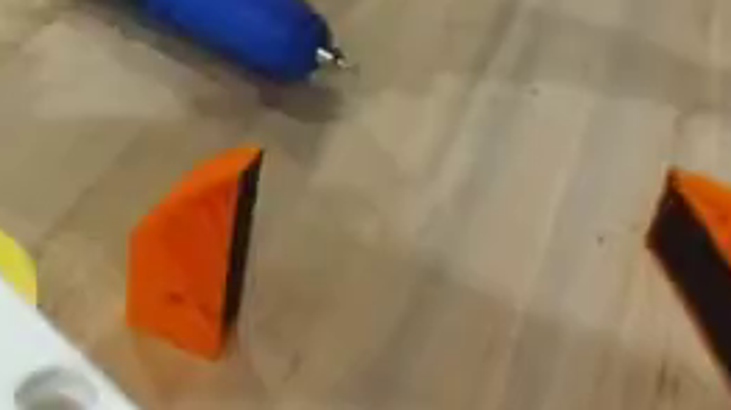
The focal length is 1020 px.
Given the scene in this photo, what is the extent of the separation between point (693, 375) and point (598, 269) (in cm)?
5.9

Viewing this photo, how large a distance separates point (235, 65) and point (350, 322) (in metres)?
0.189

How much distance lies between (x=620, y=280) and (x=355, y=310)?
0.118 metres

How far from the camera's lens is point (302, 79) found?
0.533m

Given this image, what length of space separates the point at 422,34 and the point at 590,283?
0.202 metres

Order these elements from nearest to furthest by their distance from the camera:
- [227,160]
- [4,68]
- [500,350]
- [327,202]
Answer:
[227,160] → [500,350] → [327,202] → [4,68]

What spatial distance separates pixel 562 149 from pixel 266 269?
18.1 centimetres

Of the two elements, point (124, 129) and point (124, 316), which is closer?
point (124, 316)

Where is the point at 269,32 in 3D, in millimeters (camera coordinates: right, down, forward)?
(-48, -87, 506)

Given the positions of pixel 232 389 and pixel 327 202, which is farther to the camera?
pixel 327 202

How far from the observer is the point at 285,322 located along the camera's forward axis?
1.294 feet

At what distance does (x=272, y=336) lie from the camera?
388 millimetres

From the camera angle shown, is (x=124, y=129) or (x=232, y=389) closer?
(x=232, y=389)

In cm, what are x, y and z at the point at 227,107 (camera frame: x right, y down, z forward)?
(-6.9, -4.9, 50.4)

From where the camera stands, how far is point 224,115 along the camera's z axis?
0.496 m

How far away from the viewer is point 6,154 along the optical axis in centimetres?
44.5

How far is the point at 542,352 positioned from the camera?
0.408 m

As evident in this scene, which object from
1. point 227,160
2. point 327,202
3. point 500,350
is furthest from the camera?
point 327,202

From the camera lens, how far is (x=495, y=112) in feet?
1.764

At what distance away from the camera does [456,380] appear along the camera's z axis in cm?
38.9

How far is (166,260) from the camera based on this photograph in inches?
14.23

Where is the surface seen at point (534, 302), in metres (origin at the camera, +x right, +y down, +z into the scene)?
(0.066, 0.039, 0.430)

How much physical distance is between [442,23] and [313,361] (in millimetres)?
284
